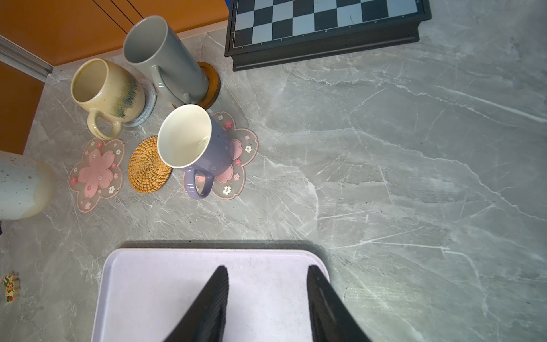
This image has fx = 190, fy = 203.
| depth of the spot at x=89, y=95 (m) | 0.360 |
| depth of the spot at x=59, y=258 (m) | 0.386 |
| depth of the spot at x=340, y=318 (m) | 0.063 |
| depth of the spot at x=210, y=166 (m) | 0.279 |
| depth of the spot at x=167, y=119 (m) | 0.279 |
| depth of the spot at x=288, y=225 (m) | 0.287 |
